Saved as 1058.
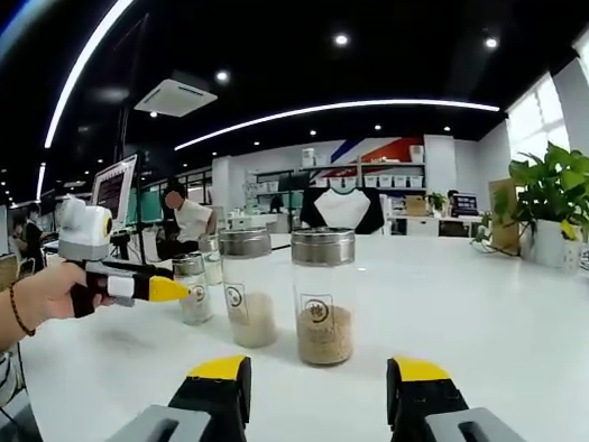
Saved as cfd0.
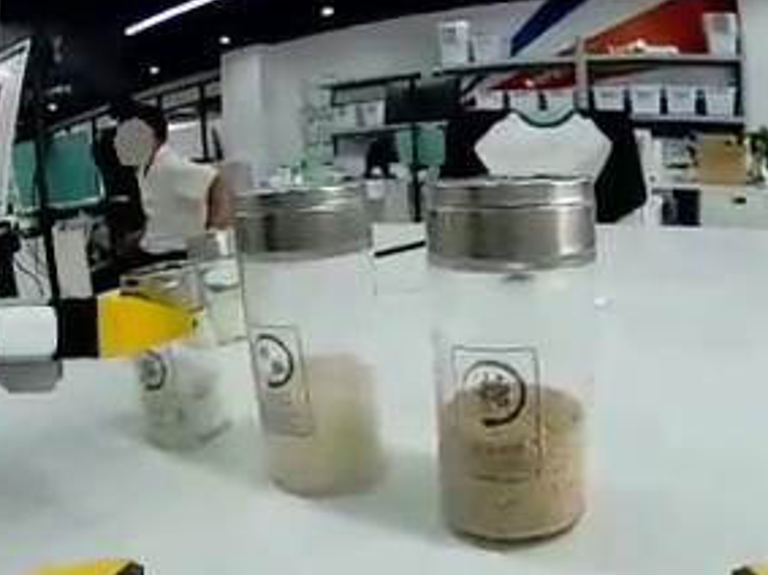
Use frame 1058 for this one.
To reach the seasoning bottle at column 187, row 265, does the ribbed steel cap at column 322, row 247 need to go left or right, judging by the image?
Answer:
left
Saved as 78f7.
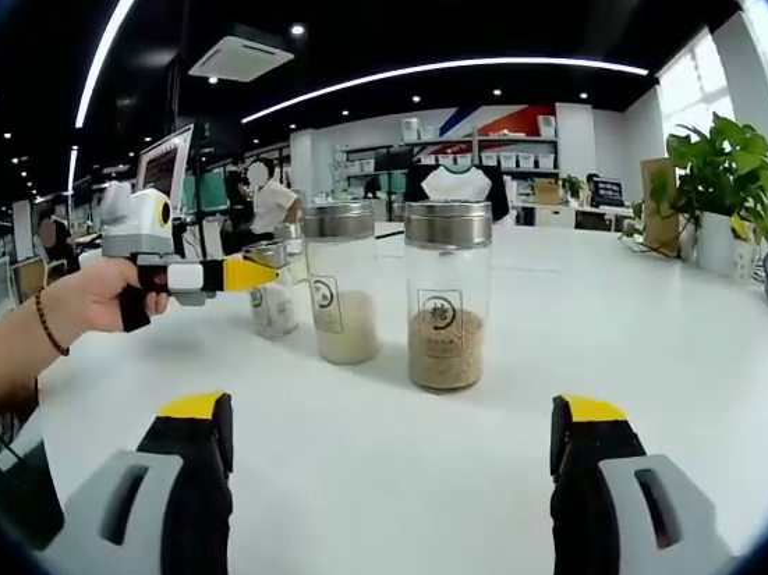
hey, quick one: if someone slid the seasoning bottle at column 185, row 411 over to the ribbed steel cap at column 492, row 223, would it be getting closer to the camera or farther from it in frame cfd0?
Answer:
closer
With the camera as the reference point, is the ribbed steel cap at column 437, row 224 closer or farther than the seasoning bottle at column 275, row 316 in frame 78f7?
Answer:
closer
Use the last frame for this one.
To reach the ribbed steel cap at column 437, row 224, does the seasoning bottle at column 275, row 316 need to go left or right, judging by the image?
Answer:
right
